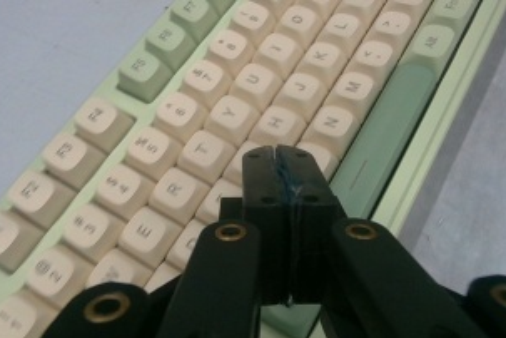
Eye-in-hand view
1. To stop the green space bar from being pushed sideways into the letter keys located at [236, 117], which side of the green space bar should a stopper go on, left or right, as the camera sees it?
Left
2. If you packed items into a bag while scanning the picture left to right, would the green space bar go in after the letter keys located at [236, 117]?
Yes
